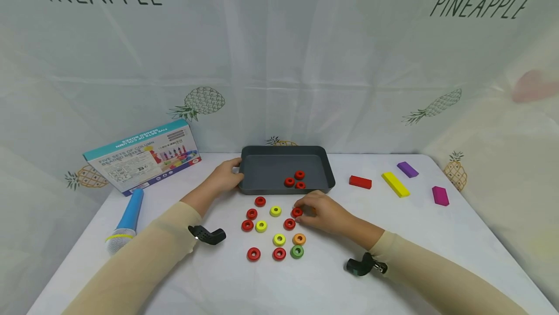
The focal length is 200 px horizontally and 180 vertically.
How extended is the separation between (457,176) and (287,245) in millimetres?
572

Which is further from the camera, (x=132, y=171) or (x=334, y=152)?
(x=334, y=152)

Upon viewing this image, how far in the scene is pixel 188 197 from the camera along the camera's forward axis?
0.417 m

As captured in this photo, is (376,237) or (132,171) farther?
(132,171)

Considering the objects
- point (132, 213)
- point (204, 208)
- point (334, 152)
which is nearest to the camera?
point (204, 208)

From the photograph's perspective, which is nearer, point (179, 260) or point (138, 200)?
point (179, 260)

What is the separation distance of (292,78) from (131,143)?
397mm

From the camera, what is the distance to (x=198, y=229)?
0.397m

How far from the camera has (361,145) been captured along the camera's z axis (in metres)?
0.654

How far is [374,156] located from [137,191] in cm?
73.3

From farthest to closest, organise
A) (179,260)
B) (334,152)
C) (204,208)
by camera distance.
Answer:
(334,152) > (204,208) > (179,260)

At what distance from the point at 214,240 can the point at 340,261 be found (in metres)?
0.274

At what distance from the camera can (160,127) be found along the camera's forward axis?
0.499 metres

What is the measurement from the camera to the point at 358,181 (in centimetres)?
59.8

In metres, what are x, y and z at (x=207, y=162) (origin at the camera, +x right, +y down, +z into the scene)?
(-0.231, 0.018, 0.641)

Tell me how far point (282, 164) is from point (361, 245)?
0.336 meters

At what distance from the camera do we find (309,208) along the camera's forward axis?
0.507 meters

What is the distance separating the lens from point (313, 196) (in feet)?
1.575

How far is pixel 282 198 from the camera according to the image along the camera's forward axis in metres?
0.552

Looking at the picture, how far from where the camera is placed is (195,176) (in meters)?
0.632

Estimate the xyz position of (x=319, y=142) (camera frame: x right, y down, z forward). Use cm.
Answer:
(12.7, -5.3, 63.3)

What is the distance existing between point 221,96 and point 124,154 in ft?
0.867

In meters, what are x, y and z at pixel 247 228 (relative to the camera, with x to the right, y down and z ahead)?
(-0.076, 0.188, 0.475)
